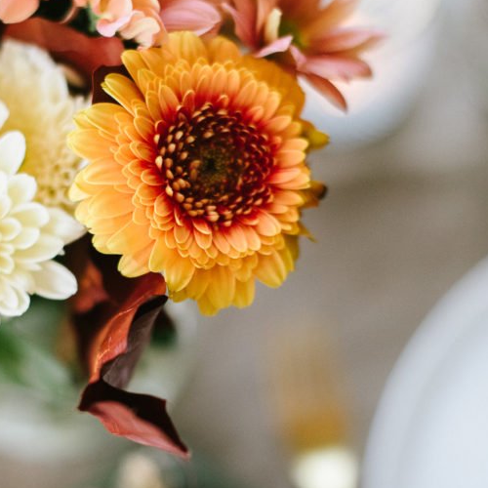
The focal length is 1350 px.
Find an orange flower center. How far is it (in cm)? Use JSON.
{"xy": [215, 163], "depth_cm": 37.7}
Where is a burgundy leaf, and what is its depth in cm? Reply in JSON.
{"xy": [119, 345], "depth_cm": 36.2}
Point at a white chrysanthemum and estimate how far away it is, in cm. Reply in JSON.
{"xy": [40, 117], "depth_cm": 40.4}
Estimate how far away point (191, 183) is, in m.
0.376
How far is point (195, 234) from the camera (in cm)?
37.1
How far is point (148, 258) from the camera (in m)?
0.370
